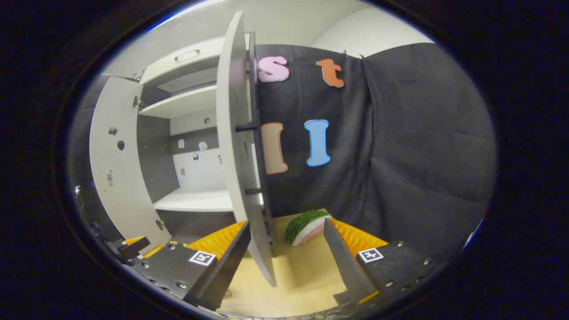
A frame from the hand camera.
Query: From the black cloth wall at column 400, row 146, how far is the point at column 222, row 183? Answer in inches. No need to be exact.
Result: 40in
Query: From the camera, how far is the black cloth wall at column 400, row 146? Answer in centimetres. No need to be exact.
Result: 63cm
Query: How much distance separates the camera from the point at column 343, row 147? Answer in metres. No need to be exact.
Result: 0.81m
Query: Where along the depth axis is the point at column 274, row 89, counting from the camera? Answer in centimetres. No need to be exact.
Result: 69cm
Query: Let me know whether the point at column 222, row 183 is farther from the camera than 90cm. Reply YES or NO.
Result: NO
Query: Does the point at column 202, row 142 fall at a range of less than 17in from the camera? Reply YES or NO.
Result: NO
